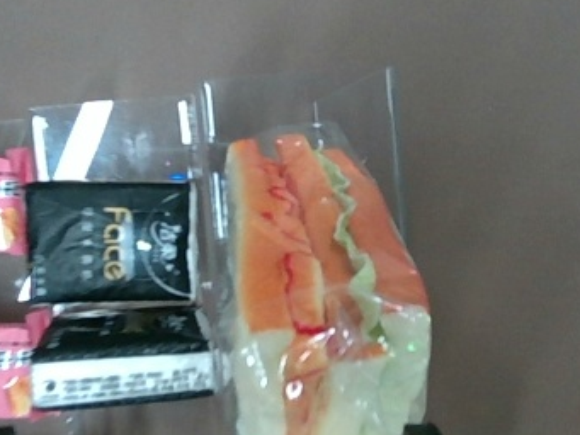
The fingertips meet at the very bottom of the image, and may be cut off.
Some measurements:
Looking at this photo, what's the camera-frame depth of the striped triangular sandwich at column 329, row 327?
around 0.158m
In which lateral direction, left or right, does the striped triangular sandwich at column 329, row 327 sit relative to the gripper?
right
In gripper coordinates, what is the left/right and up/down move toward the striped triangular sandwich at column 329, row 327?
0.027m right / 0.023m up
